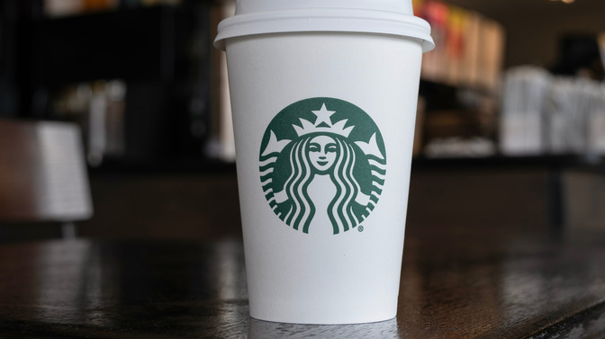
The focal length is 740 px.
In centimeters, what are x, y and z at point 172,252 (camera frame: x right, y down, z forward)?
(-17, 11, 97)

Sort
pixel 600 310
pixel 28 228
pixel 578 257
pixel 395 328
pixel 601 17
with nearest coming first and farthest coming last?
pixel 395 328
pixel 600 310
pixel 578 257
pixel 28 228
pixel 601 17

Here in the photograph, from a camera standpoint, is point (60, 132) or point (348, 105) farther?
point (60, 132)

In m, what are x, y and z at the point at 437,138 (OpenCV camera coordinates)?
(0.98, -0.23, 5.36)

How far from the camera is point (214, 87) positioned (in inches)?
127

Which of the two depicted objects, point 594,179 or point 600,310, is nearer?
point 600,310

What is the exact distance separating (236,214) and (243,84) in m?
2.12

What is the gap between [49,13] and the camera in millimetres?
3331

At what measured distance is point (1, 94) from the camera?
331 cm

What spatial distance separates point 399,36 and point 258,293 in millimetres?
181

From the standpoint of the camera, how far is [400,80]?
1.50ft

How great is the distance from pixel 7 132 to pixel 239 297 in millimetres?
1061

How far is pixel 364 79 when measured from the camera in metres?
0.44

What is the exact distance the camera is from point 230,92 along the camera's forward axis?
1.56 feet

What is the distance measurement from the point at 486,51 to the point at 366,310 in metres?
5.58

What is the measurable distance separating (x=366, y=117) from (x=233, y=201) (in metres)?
2.19

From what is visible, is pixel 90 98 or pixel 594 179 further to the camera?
pixel 90 98

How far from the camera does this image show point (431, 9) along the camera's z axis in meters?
5.20

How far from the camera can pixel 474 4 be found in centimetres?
678

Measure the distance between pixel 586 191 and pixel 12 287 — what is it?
2063 millimetres

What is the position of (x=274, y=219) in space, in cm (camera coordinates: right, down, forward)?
(-2, 3, 45)

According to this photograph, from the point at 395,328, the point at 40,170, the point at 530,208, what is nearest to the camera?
the point at 395,328

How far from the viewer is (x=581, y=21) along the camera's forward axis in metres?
6.58
